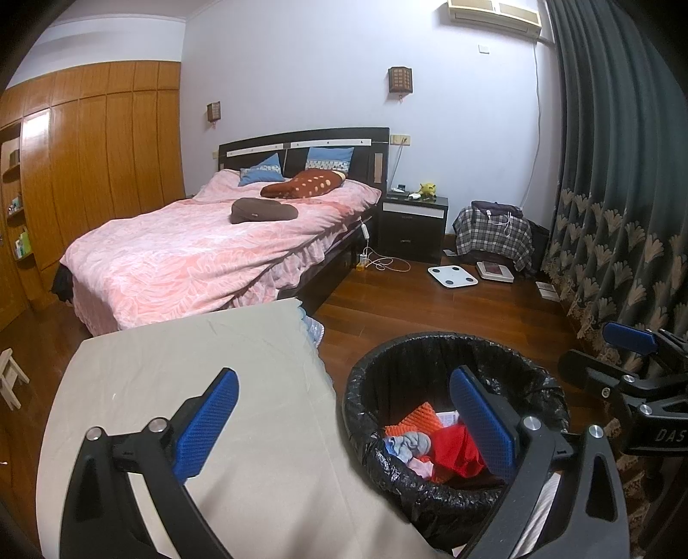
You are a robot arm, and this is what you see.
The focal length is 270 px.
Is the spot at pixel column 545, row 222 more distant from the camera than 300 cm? No.
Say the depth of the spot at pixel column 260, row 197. 174.1 cm.
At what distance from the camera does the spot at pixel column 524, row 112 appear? 136.2 cm.
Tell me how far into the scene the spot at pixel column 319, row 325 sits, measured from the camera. 68.2 cm.
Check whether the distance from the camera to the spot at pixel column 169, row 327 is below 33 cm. No.
